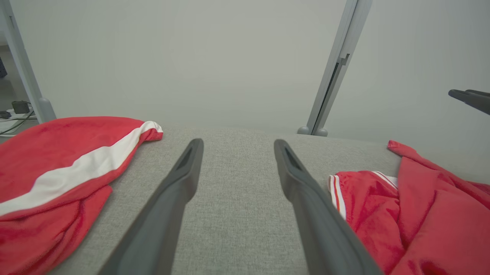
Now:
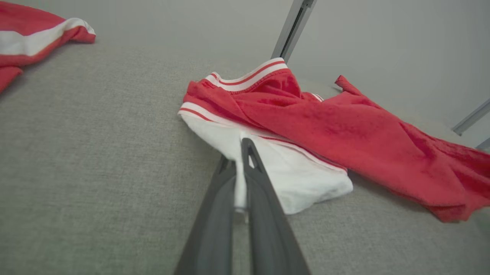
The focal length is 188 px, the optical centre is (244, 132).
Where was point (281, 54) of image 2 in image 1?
[319, 109]
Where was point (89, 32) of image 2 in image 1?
[158, 131]
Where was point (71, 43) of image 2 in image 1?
[144, 144]
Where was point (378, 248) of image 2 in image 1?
out of view
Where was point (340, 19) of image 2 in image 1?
[377, 71]
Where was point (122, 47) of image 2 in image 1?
[185, 141]
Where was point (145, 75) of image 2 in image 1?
[209, 173]
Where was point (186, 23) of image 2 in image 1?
[229, 94]
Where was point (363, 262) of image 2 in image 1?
out of view
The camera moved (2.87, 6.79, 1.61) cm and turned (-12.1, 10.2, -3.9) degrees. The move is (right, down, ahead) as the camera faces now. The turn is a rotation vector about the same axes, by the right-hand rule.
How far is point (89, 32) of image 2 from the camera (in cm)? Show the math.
In image 1: (158, 131)
Lens distortion: too large to triangulate
Estimated depth ≈ 25.3 cm
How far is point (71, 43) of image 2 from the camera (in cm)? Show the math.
In image 1: (144, 144)
Lens distortion: too large to triangulate
Estimated depth ≈ 24.0 cm
